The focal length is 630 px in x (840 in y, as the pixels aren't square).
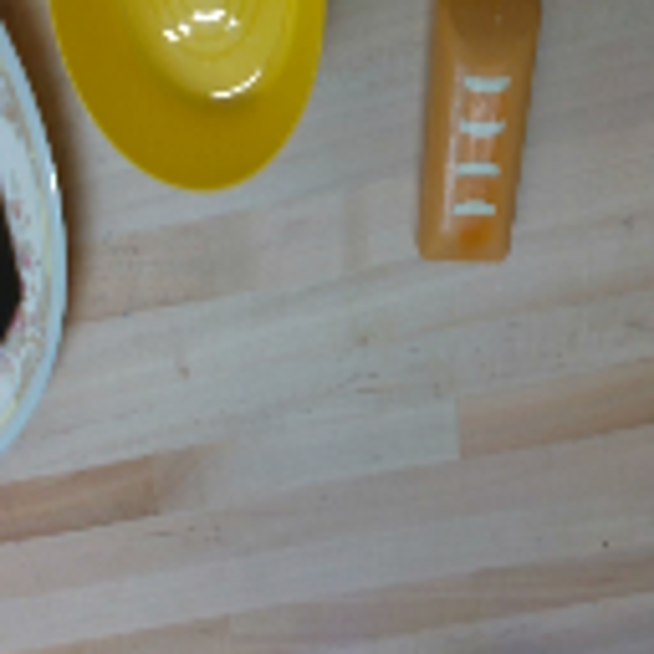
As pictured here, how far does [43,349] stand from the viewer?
363mm

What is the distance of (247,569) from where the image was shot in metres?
0.439

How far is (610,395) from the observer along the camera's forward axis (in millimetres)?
388

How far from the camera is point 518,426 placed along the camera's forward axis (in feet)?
1.301

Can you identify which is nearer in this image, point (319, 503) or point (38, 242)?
point (38, 242)

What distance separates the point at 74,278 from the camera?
0.359 m

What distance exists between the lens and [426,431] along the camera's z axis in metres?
0.398

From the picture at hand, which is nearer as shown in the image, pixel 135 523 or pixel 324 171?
pixel 324 171

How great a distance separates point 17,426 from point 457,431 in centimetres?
26.8

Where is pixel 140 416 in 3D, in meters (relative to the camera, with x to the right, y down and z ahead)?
(-0.116, 0.042, 0.393)

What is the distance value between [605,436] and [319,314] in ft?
0.625

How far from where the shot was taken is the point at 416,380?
385mm

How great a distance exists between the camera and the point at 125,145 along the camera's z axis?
1.002 ft

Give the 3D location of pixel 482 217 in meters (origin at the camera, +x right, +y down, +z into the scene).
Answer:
(0.078, -0.041, 0.320)

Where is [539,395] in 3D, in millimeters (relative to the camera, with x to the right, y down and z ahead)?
(129, 32, 388)

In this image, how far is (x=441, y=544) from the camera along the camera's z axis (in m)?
0.430

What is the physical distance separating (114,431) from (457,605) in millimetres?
252

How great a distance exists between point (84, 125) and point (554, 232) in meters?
0.254

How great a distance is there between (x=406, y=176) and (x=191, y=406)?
0.168m

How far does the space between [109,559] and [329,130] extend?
269 millimetres
